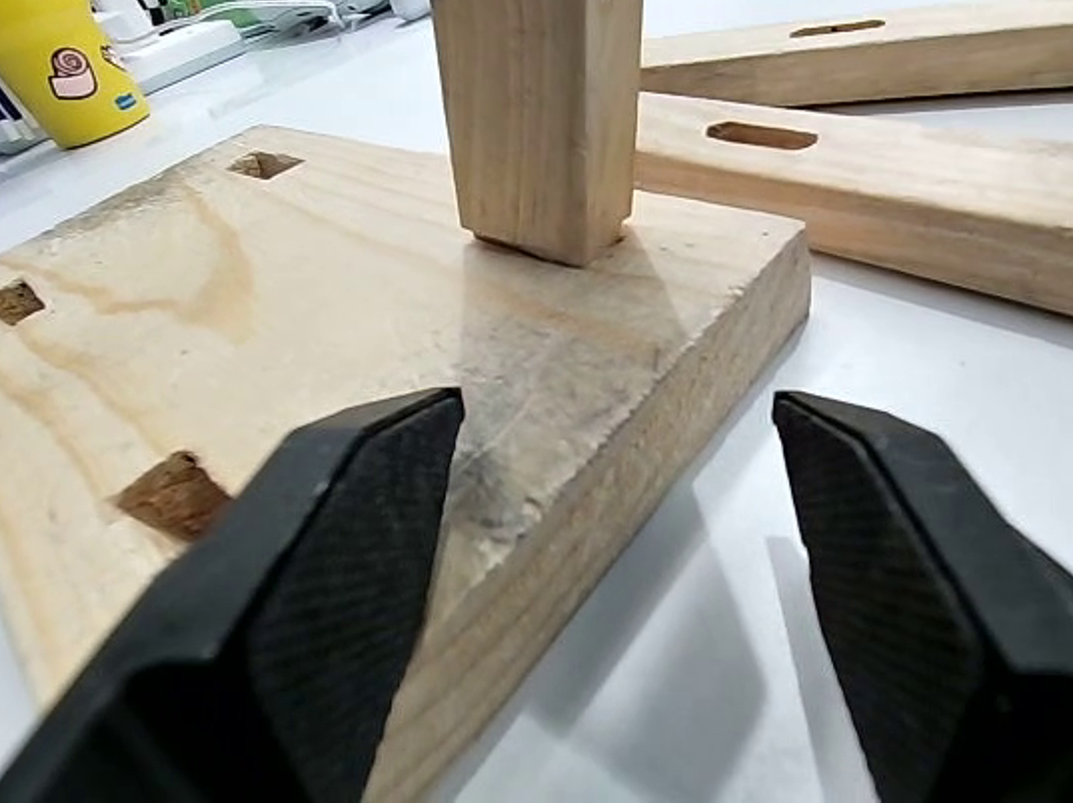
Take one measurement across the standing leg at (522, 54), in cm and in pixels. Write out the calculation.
Real span ≈ 4.3 cm
Edges: (436, 54), (640, 54)
Apparent span = 640 − 436 = 204 px
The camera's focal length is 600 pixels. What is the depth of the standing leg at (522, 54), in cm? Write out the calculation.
Distance = focal length × real span ÷ apparent span = 600 × 4.3 ÷ 204 = 12.6 cm
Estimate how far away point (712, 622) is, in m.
0.10
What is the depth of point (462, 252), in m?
0.15
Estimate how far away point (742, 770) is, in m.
0.09
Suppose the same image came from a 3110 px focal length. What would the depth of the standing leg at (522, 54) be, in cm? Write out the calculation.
Distance = focal length × real span ÷ apparent span = 3110 × 4.3 ÷ 204 = 65.6 cm
